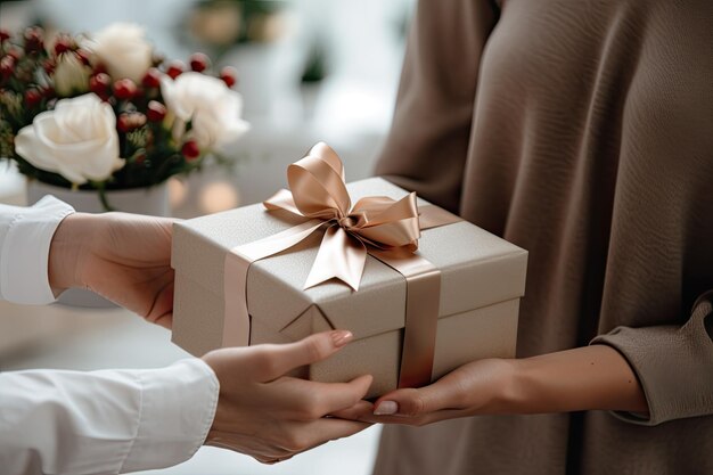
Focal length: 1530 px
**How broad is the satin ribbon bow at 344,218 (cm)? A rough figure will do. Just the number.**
11

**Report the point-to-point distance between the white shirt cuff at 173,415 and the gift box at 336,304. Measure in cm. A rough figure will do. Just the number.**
14

